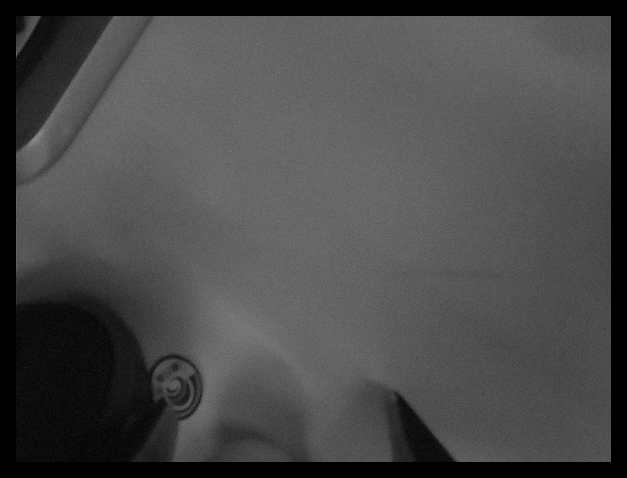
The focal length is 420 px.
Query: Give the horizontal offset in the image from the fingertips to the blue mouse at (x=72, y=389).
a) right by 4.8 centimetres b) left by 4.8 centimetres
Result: b)
